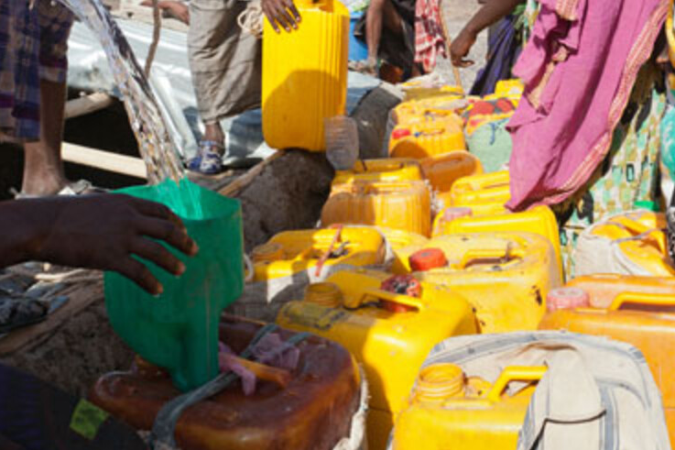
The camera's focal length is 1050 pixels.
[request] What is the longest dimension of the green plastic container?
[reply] 22.0 cm
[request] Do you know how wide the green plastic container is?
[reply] 15.0 cm
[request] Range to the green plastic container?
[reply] 115.3 cm
